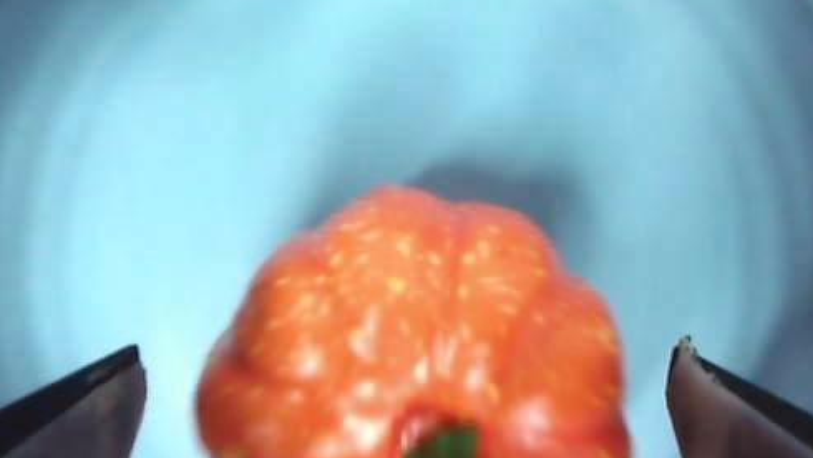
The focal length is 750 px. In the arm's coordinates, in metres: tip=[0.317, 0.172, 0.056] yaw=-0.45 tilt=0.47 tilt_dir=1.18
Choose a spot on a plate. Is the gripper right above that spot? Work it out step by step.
Plate: at (365, 40)
Spot straight below the gripper: (409, 366)
Offset right in the picture ≈ -0.012 m
Offset up in the picture ≈ 0.072 m
Picture right, in the arm's axes = (cos(yaw), sin(yaw)) = (cos(-0.45), sin(-0.45)) = (0.900, -0.435)
Picture up, in the arm's axes = (-sin(yaw), cos(yaw)) = (0.435, 0.900)
Move = offset right * picture right + offset up * picture up = -0.012 * (0.900, -0.435) + 0.072 * (0.435, 0.900) = (0.021, 0.070) m
Target = tip + move = (0.317, 0.172) + (0.021, 0.070) = (0.338, 0.242) m
Distance to move = sqrt(0.021^2 + 0.070^2) = 0.073 m
Lined up (within 0.02 m)? 0.073 >= 0.02, so no
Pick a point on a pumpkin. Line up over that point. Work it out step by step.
Pumpkin: at (412, 390)
Spot straight below the gripper: (409, 366)
Offset right in the picture ≈ 0.001 m
Offset up in the picture ≈ -0.003 m
Picture right, in the arm's axes = (cos(yaw), sin(yaw)) = (cos(-0.45), sin(-0.45)) = (0.900, -0.435)
Picture up, in the arm's axes = (-sin(yaw), cos(yaw)) = (0.435, 0.900)
Move = offset right * picture right + offset up * picture up = 0.001 * (0.900, -0.435) + (-0.003) * (0.435, 0.900) = (0.000, -0.003) m
Target = tip + move = (0.317, 0.172) + (0.000, -0.003) = (0.317, 0.169) m
Distance to move = sqrt(0.000^2 + (-0.003)^2) = 0.003 m
Lined up before the move (within 0.02 m)? 0.003 < 0.02, so yes
